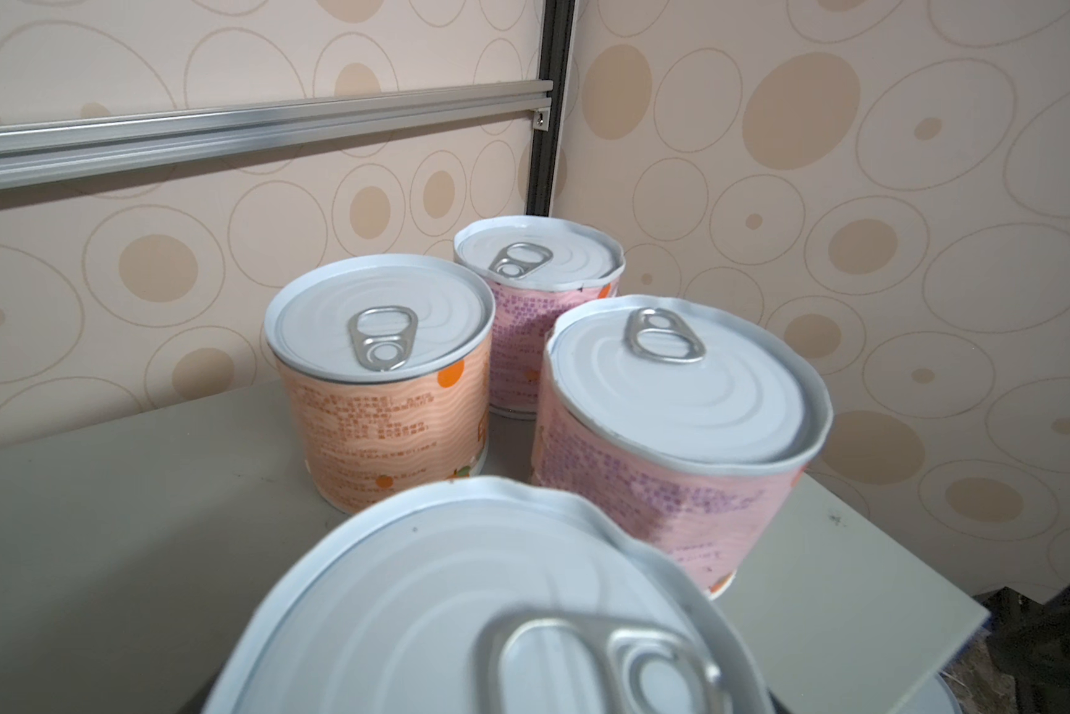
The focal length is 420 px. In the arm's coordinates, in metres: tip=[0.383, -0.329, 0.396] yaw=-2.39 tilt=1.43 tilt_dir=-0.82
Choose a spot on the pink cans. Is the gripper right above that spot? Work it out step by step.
Pink cans: at (632, 489)
Spot straight below the gripper: (477, 611)
Offset right in the image ≈ 0.038 m
Offset up in the image ≈ 0.019 m
Image right, in the arm's axes = (cos(yaw), sin(yaw)) = (cos(-2.39), sin(-2.39)) = (-0.731, -0.683)
Image up, in the arm's axes = (-sin(yaw), cos(yaw)) = (0.683, -0.731)
Move = offset right × image right + offset up × image up = 0.038 × (-0.731, -0.683) + 0.019 × (0.683, -0.731) = (-0.015, -0.040) m
New position = tip + move = (0.383, -0.329) + (-0.015, -0.040) = (0.368, -0.369) m
Distance to move = √((-0.015)² + (-0.040)²) = 0.043 m
Lined up (within 0.02 m)? 0.043 ≥ 0.02, so no
